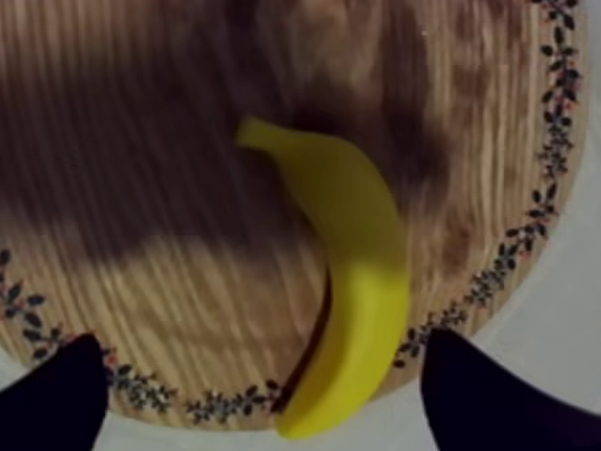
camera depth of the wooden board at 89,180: 18.3 centimeters
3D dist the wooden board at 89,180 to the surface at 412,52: 13.7 centimeters
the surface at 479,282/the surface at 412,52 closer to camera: the surface at 412,52
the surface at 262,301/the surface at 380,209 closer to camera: the surface at 380,209
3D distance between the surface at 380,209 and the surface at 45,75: 13.2 centimeters
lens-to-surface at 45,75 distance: 16.2 centimeters
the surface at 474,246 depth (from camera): 24.3 centimeters
